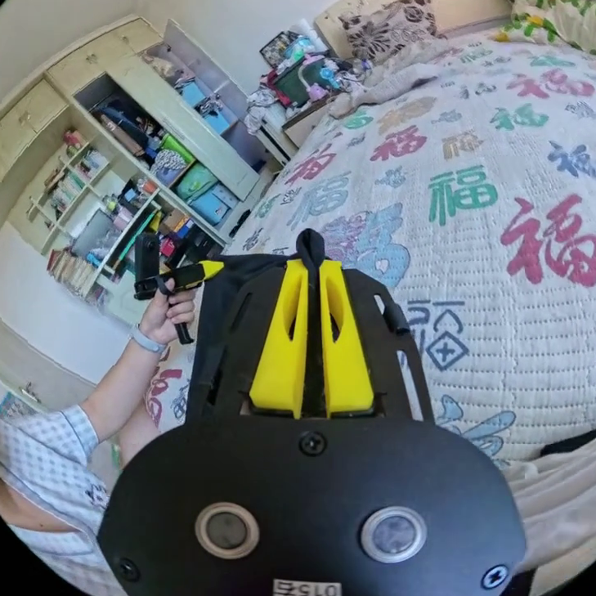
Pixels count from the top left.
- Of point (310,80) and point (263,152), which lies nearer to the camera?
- Point (310,80)
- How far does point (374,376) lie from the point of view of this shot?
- About 6.6 cm
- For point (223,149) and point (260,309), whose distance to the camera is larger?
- Point (223,149)
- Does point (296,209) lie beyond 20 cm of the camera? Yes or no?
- Yes
